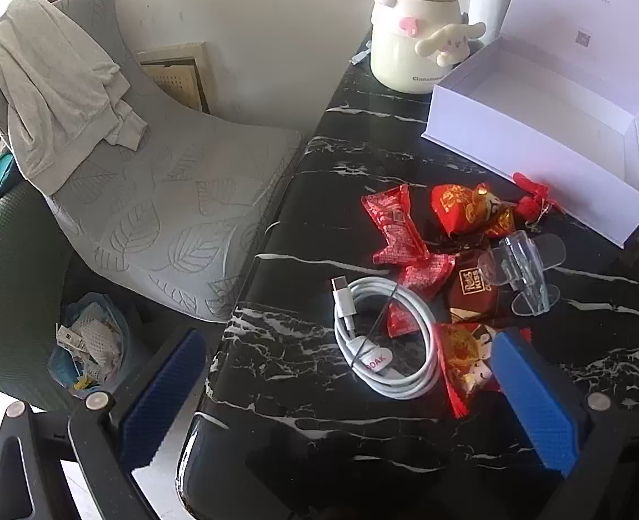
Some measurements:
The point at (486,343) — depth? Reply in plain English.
I'd estimate 6.7 inches.
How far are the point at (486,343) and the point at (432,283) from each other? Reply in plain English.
2.0 inches or so.
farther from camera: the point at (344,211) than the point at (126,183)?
No.
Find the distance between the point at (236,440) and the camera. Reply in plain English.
It's about 6.8 inches away.
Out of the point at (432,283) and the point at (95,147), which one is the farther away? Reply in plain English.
The point at (95,147) is the farther one.
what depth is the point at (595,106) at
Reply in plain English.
I'd estimate 11.9 inches.
